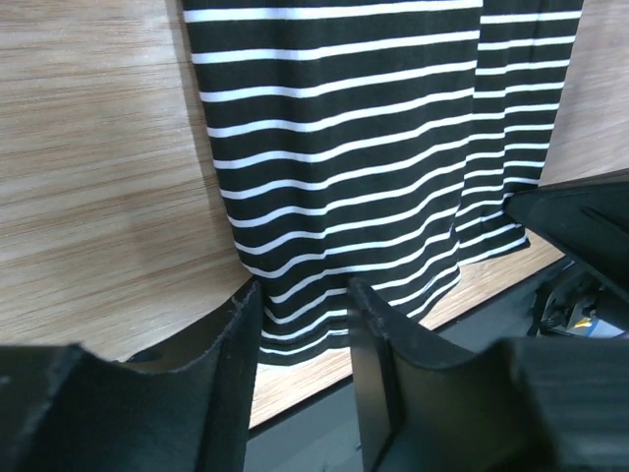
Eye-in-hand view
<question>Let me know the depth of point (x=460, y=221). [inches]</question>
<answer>about 7.6 in</answer>
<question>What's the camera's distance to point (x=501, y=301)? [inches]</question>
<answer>about 10.6 in</answer>
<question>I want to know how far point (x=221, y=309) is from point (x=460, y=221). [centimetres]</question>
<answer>about 13.4 cm</answer>
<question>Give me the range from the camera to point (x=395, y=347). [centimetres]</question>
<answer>about 7.9 cm</answer>
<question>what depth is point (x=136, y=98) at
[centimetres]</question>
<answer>about 10.4 cm</answer>
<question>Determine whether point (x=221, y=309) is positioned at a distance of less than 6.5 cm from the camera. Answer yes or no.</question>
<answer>no</answer>
